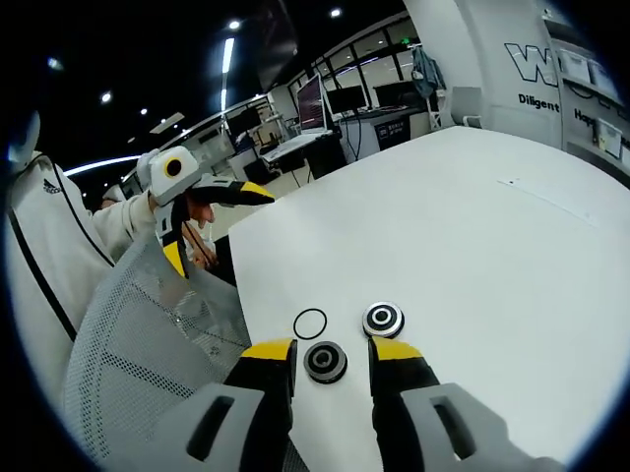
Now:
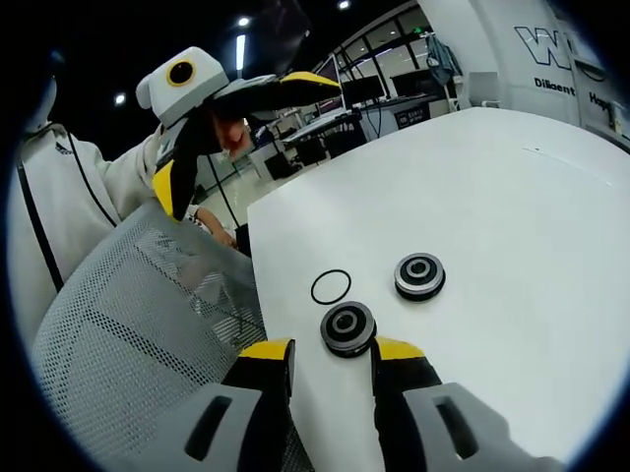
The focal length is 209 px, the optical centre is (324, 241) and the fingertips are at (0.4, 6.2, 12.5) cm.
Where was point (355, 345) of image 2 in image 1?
[332, 376]
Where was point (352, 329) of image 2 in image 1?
[328, 365]
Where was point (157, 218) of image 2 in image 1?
[149, 254]
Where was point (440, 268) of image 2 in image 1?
[400, 316]
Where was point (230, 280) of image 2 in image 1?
[218, 307]
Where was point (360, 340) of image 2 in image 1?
[335, 372]
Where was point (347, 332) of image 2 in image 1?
[325, 367]
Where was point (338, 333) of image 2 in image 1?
[317, 367]
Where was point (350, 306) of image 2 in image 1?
[326, 345]
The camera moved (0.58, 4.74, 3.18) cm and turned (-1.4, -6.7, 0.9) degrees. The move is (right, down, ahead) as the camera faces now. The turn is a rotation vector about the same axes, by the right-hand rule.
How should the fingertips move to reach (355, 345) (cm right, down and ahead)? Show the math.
Same point in image 1: (332, 376)
Lens distortion: too large to triangulate
Estimated depth ≈ 13.1 cm
Right of the camera ≈ 2.2 cm
Down from the camera ≈ 7.3 cm
From the fingertips = (right, down, depth) - fingertips = (2.2, 7.3, 13.1) - (0.4, 6.2, 12.5) = (1.8, 1.1, 0.6) cm
Would the fingertips close on that exact spot? maybe
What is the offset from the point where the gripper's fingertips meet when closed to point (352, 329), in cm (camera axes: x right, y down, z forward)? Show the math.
Same point in image 1: (328, 365)
Lens distortion: too large to triangulate
Estimated depth ≈ 13.7 cm
Right of the camera ≈ 2.0 cm
Down from the camera ≈ 6.3 cm
From the fingertips = (right, down, depth) - fingertips = (2.0, 6.3, 13.7) - (0.4, 6.2, 12.5) = (1.6, 0.1, 1.2) cm
Would the fingertips close on that exact spot? maybe
